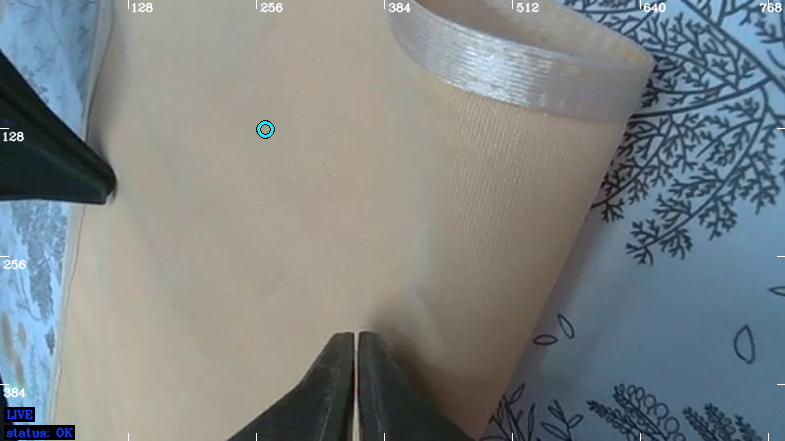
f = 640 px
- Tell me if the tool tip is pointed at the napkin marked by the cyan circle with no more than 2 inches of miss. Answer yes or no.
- Yes
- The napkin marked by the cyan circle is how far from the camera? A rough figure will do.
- The range from the camera to the napkin marked by the cyan circle is 7 inches.
